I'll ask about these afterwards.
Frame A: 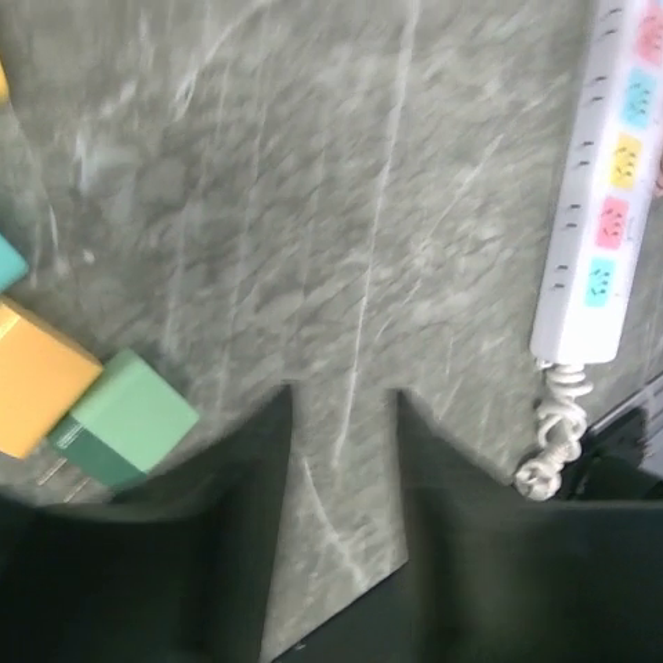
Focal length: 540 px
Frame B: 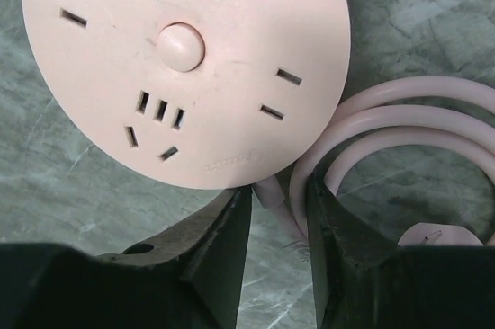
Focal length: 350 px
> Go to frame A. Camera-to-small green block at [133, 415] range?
Approximately 21.1 cm
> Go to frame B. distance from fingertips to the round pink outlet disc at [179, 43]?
Approximately 7.0 cm
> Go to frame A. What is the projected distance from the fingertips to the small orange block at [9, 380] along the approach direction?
Approximately 2.1 cm
